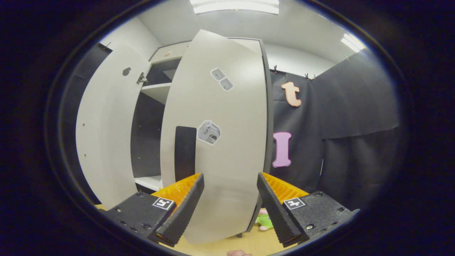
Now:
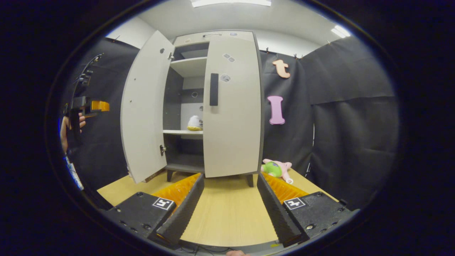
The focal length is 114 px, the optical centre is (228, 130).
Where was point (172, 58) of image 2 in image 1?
[145, 81]
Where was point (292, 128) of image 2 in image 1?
[298, 169]
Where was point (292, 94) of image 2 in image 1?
[302, 126]
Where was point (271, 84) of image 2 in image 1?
[279, 115]
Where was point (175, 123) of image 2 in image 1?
[152, 166]
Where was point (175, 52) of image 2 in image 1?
[152, 71]
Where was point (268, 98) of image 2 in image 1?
[274, 135]
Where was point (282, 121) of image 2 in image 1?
[288, 162]
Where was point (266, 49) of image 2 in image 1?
[274, 67]
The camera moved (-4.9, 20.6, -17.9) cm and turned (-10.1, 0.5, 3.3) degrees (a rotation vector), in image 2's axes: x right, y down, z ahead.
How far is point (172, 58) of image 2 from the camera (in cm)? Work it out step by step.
Same point in image 1: (145, 81)
Lens distortion: too large to triangulate
Depth ≈ 47.8 cm
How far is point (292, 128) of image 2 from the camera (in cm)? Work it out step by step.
Same point in image 1: (298, 169)
Lens distortion: too large to triangulate
Depth ≈ 96.8 cm
